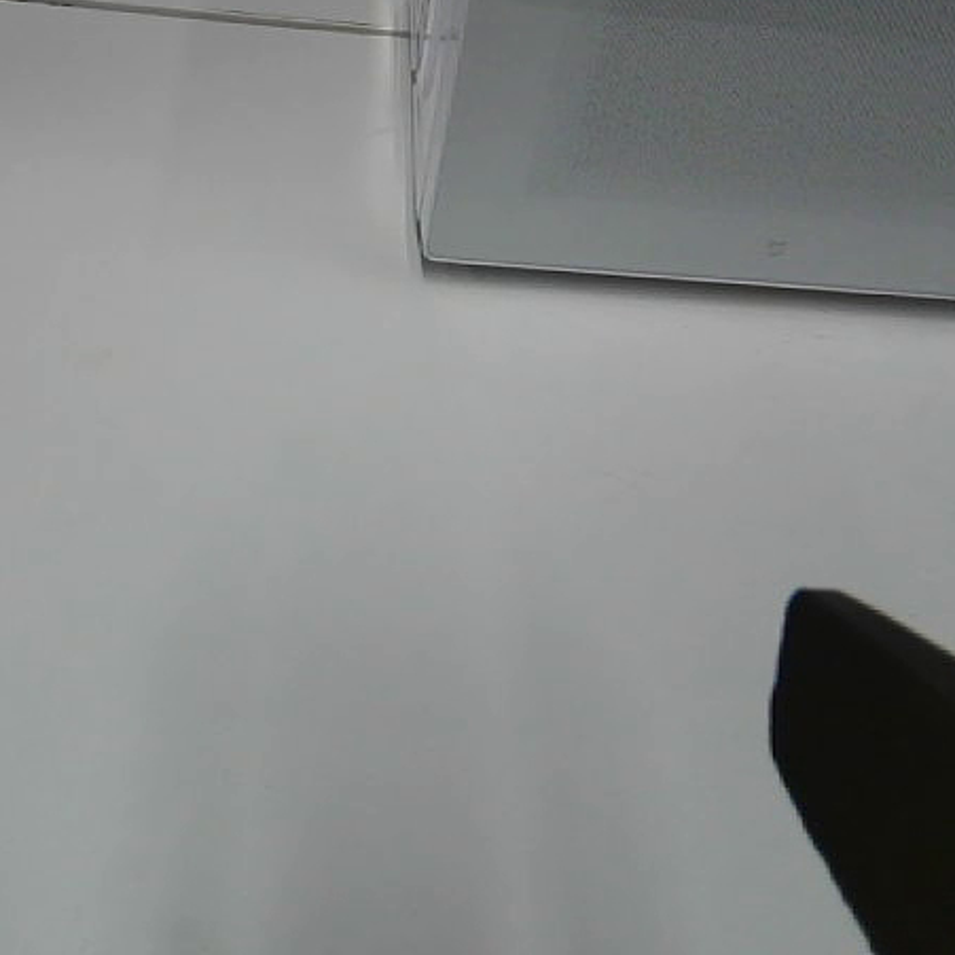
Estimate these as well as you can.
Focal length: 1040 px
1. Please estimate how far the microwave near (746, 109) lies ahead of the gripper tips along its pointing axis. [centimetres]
37.7
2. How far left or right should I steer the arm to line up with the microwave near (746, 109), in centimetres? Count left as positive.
-17.5
